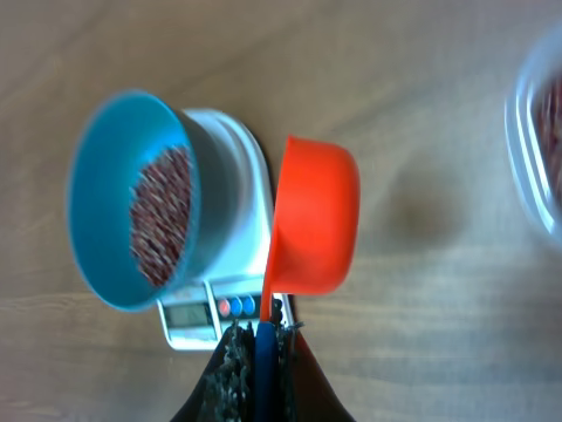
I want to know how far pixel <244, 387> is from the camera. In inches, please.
It's about 2.5 in away.
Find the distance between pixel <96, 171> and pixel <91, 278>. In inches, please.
approx 3.8 in
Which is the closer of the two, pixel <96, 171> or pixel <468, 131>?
Pixel <468, 131>, by the look of it.
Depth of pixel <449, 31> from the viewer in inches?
10.4 in or so.
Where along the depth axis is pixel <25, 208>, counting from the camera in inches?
Somewhere near 24.0 in.
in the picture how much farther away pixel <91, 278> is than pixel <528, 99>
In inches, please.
Roughly 5.6 in.
